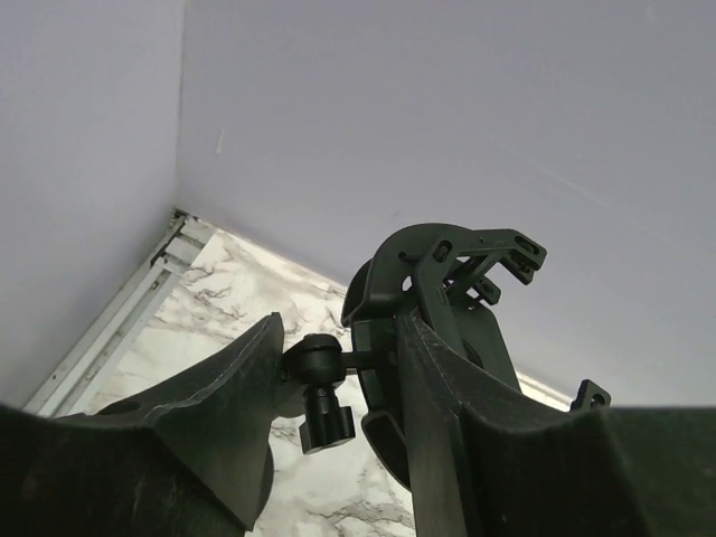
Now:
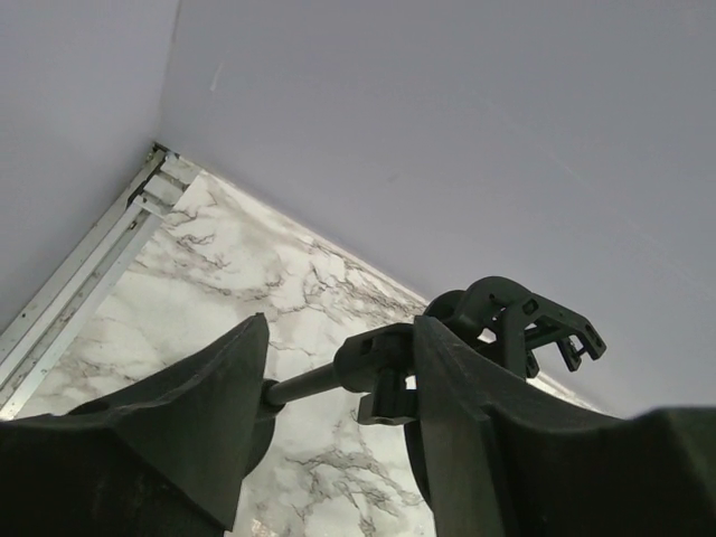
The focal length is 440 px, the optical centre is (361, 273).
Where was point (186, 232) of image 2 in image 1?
[203, 286]
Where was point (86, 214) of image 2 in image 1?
[111, 277]
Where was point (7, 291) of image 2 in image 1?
[35, 351]
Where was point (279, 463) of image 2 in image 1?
[301, 517]
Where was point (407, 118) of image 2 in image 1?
[397, 152]
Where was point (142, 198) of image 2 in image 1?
[164, 259]
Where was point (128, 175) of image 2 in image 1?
[152, 240]
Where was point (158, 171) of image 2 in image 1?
[178, 234]
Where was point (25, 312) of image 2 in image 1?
[55, 373]
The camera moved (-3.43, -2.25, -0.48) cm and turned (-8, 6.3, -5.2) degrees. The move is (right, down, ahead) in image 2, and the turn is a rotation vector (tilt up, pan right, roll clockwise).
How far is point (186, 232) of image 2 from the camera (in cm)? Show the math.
Match in image 1: (203, 286)
Lens distortion: small
Corrected for the turn = (203, 286) rotated by (8, -6.3, 5.2) degrees = (147, 206)
Parallax in x = 147 - 186 = -39 px
Pixels from centre = 147 - 361 = -214 px
Depth = (focal length × move right - pixels from centre × move ahead) / parallax = (440 × (-3.43) - (-214) × (-0.48)) / (-39) = (-1509.2 - 102.72) / (-39) = -1611.92 / (-39) = 41.3 cm
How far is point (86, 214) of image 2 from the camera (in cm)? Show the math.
Match in image 1: (111, 277)
Lens distortion: small
Corrected for the turn = (111, 277) rotated by (8, -6.3, 5.2) degrees = (42, 186)
Parallax in x = 42 - 86 = -44 px
Pixels from centre = 42 - 361 = -319 px
Depth = (focal length × move right - pixels from centre × move ahead) / parallax = (440 × (-3.43) - (-319) × (-0.48)) / (-44) = (-1509.2 - 153.12) / (-44) = -1662.32 / (-44) = 37.8 cm
